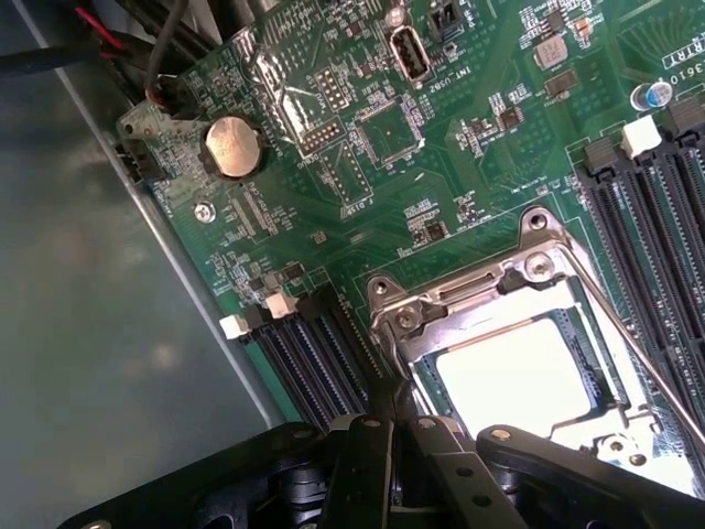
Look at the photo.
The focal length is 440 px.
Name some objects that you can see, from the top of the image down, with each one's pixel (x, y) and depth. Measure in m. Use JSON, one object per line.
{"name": "silver screw", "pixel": [394, 18], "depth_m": 0.117}
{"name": "black cable", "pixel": [158, 54], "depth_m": 0.116}
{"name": "black cable", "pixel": [53, 57], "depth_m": 0.116}
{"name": "green motherboard", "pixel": [410, 142], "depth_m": 0.137}
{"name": "silver screw", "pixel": [205, 213], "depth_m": 0.159}
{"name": "silver screw", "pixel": [539, 267], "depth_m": 0.134}
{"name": "metal CPU socket bracket", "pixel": [549, 272], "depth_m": 0.134}
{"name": "silver screw", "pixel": [407, 319], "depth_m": 0.149}
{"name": "black memory slot", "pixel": [288, 373], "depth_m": 0.168}

